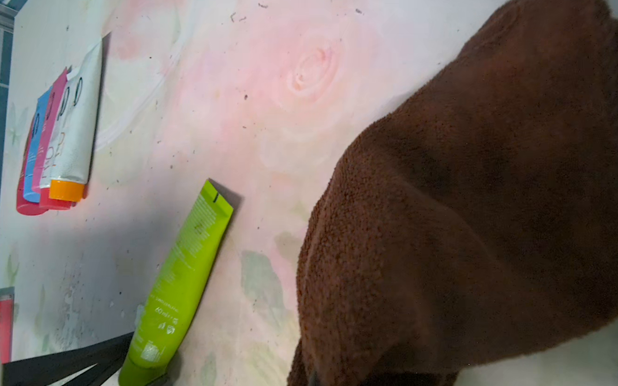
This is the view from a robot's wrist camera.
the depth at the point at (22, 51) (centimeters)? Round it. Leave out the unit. 58
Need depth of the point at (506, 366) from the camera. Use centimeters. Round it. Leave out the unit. 12
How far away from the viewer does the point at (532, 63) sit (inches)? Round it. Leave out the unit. 4
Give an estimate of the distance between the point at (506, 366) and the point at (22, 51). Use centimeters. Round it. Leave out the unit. 80
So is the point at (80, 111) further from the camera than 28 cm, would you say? Yes.
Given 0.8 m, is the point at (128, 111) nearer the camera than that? Yes.
